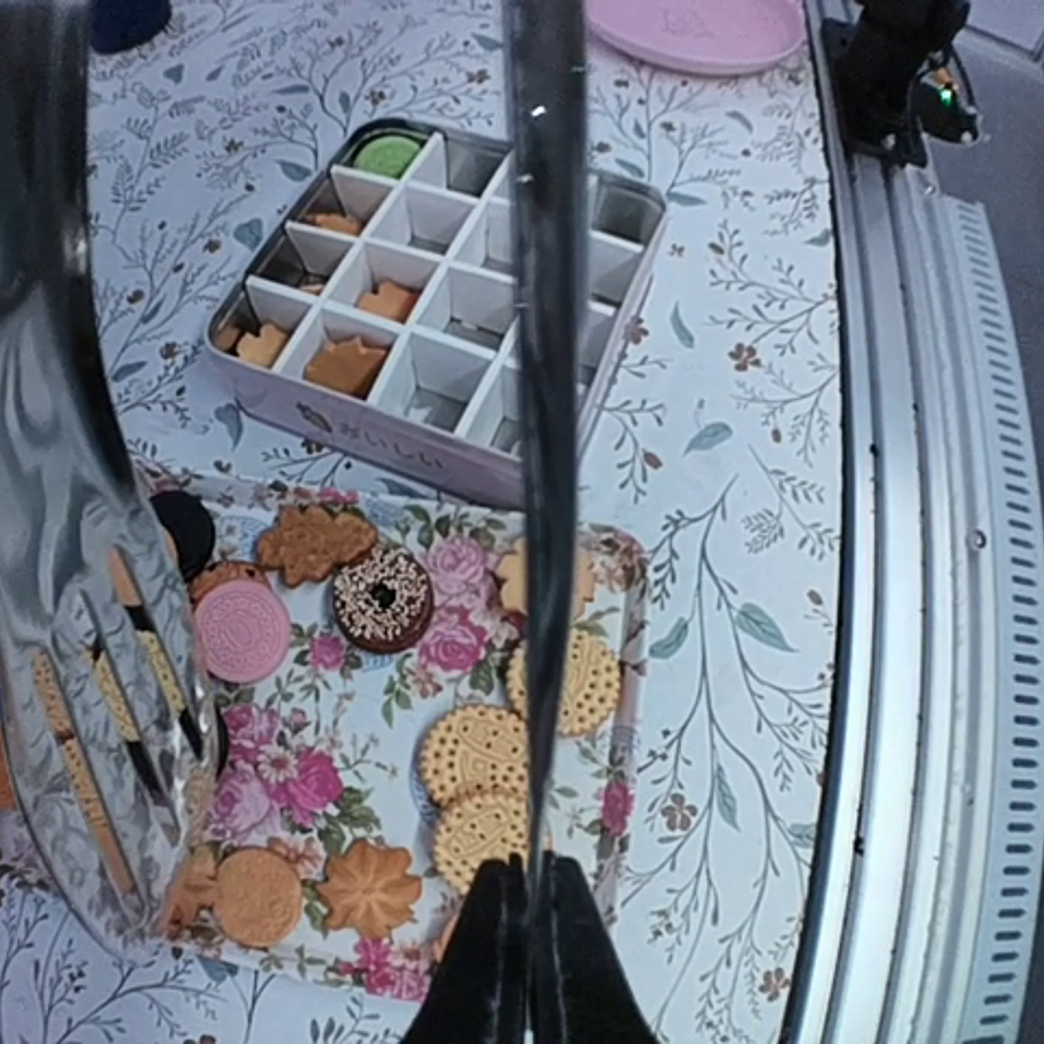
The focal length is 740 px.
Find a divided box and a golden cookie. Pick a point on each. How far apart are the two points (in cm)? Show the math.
Divided box: at (299, 299), depth ≈ 32.7 cm
Golden cookie: at (477, 744), depth ≈ 29.0 cm
Difference across the image ≈ 21.3 cm
Depth difference = 32.7 - 29.0 = 3.7 cm
Distance = √(difference across the image² + depth difference²) = √(21.3² + 3.7²) = 21.6 cm
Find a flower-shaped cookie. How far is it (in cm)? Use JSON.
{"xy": [370, 892], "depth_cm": 26.4}
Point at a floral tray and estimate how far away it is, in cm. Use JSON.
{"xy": [327, 734], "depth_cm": 29.8}
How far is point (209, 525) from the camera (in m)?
0.32
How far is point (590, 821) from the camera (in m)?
0.29
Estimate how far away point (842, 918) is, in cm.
27.9
